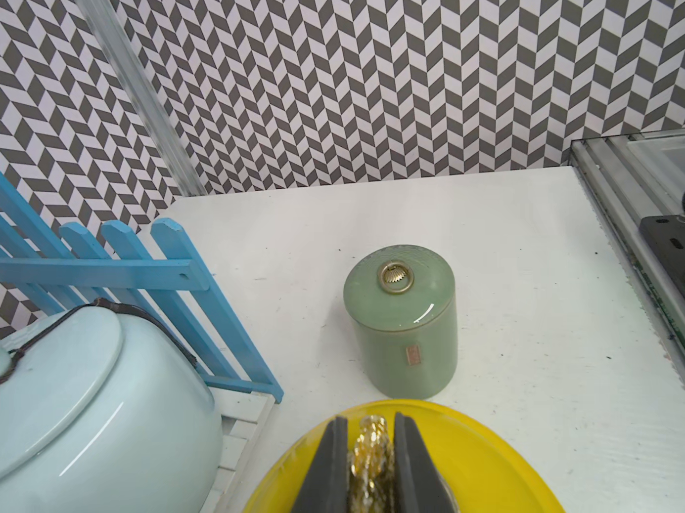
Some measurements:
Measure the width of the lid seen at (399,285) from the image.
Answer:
75 millimetres
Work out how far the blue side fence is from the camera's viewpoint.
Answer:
238 millimetres
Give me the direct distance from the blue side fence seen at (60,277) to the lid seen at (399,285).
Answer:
244 millimetres
